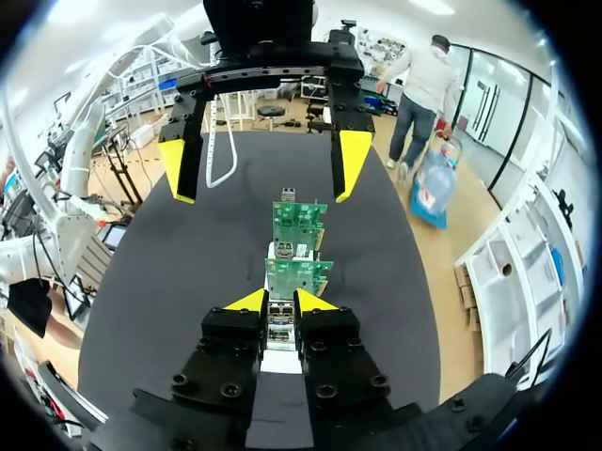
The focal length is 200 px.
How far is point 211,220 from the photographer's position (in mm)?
399

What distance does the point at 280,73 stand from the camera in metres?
0.114

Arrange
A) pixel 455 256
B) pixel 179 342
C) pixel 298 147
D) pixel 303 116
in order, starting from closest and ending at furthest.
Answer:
pixel 179 342, pixel 298 147, pixel 455 256, pixel 303 116

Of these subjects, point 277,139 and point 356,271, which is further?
point 277,139

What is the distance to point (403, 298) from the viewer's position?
29.3cm

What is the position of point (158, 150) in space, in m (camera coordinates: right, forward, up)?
(-1.735, 2.129, 0.919)

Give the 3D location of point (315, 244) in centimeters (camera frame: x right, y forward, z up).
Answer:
(4.0, 29.2, -3.8)

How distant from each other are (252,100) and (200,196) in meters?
2.748

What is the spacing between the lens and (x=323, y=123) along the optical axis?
225.5 centimetres

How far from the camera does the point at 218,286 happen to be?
0.307 metres

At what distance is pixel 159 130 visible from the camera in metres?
2.492

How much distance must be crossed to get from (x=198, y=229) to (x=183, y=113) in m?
0.314

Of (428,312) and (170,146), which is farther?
(428,312)

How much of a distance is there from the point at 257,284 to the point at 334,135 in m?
0.273

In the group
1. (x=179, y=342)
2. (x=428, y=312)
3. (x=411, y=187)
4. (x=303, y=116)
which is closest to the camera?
(x=179, y=342)

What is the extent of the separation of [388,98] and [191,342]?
4.596 metres

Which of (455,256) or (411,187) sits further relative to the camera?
(411,187)

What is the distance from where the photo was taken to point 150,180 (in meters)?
1.712

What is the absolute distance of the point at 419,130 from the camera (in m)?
1.307

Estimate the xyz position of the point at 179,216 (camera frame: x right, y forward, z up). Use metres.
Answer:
(-0.247, 0.402, 0.007)

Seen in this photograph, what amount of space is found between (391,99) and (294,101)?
208.4cm

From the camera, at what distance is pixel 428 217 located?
136.9 cm

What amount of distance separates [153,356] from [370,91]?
169.89 inches
